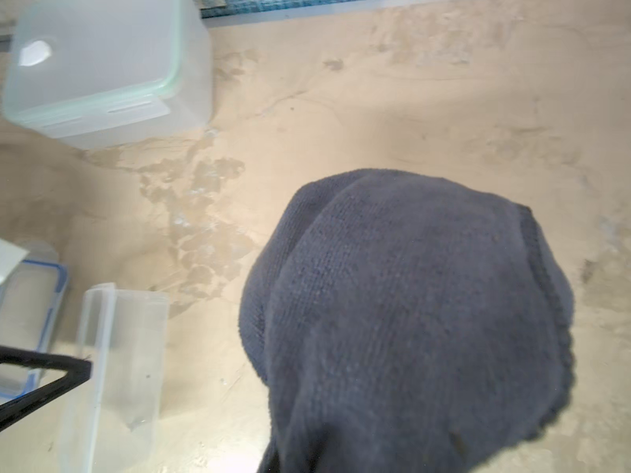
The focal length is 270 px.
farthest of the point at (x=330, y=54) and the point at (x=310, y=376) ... the point at (x=330, y=54)
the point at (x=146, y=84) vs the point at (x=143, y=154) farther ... the point at (x=143, y=154)
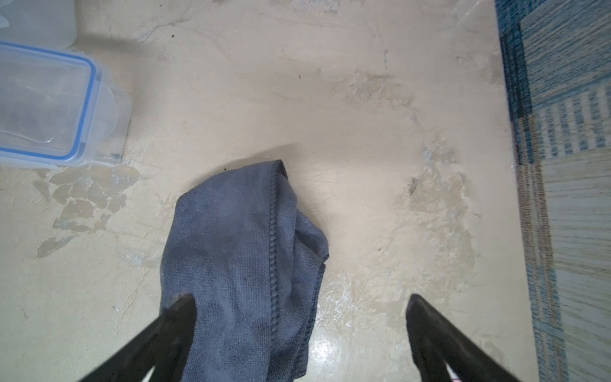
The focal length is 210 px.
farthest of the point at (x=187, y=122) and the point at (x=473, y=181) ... the point at (x=473, y=181)
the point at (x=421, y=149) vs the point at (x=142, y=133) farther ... the point at (x=421, y=149)
